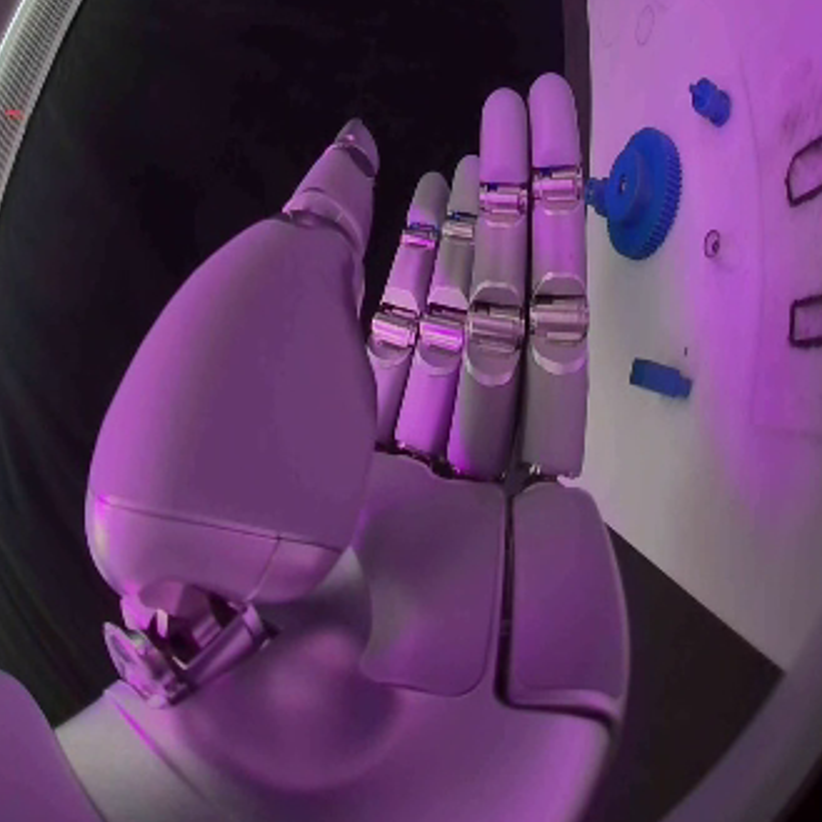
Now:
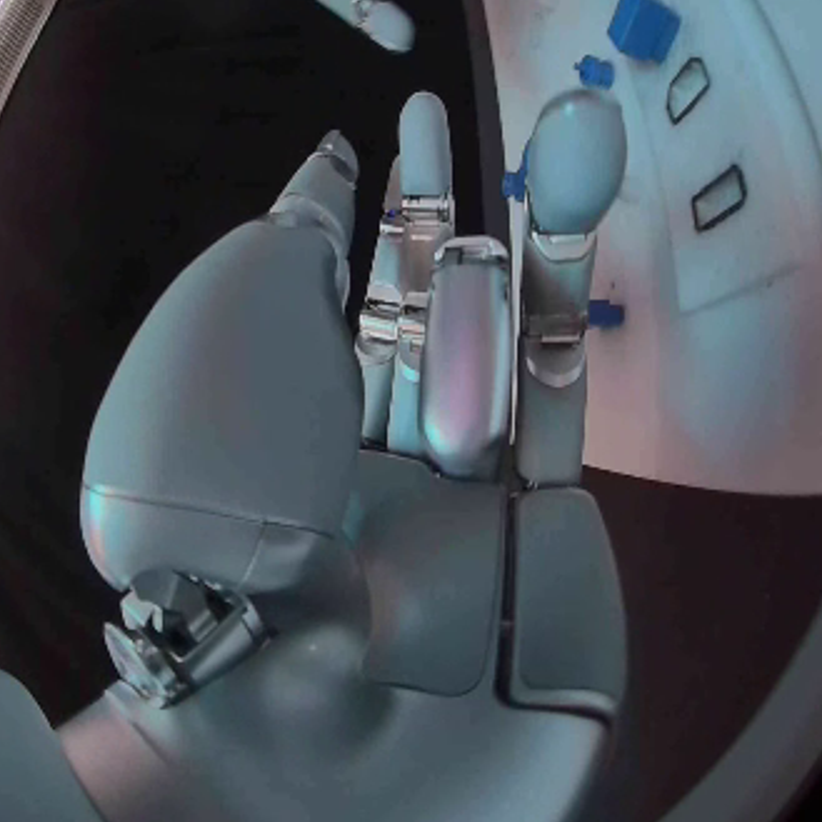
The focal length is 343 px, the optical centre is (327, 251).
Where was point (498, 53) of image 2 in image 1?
[596, 38]
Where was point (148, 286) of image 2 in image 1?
[204, 212]
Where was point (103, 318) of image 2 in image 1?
[156, 237]
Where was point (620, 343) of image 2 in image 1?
[680, 421]
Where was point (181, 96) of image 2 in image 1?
[251, 23]
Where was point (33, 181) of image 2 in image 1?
[97, 95]
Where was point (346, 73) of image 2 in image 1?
[426, 22]
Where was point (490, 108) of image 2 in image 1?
[580, 96]
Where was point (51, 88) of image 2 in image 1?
[119, 5]
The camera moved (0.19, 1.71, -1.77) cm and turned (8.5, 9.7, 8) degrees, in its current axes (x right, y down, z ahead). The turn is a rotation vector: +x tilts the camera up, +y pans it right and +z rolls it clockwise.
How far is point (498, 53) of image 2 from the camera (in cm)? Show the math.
In image 1: (596, 38)
Lens distortion: too large to triangulate
Estimated depth ≈ 30.2 cm
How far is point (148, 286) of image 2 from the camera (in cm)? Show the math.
In image 1: (204, 212)
Lens distortion: too large to triangulate
Estimated depth ≈ 59.5 cm
